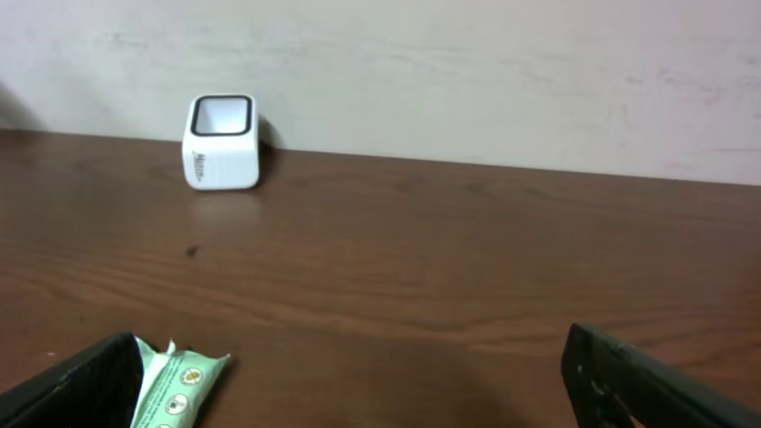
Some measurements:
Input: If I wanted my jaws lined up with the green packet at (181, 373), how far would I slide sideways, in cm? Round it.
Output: It's 10 centimeters to the left.
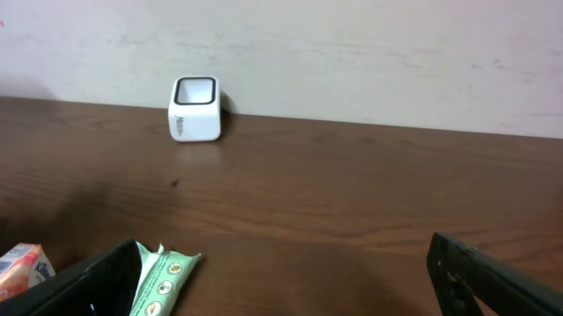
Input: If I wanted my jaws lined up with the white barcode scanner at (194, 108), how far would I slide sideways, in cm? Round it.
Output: It's 15 centimeters to the left.
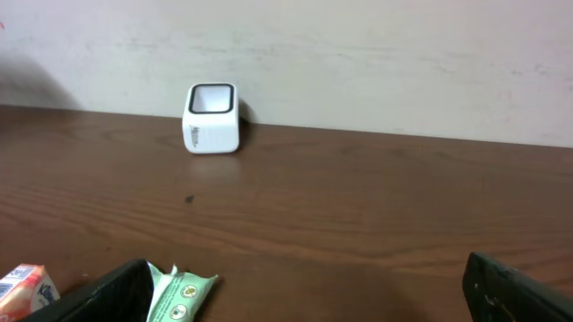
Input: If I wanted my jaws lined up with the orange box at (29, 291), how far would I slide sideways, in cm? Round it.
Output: It's 20 centimeters to the left.
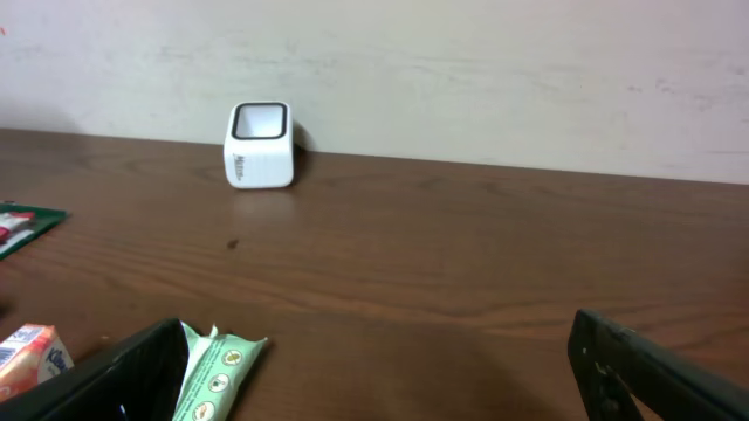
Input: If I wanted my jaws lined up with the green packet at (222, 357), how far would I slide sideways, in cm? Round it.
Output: It's 10 centimeters to the left.
